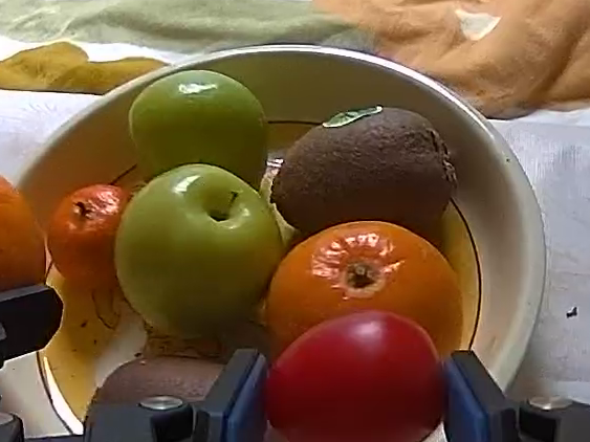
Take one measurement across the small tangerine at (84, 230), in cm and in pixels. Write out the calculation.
Real size ≈ 3.7 cm
Endpoints: (76, 284), (92, 185)
Apparent size = √((92 − 76)² + (284 − 185)²) = 100 px
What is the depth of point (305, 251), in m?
0.234
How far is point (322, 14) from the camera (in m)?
0.648
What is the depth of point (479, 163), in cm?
27.5
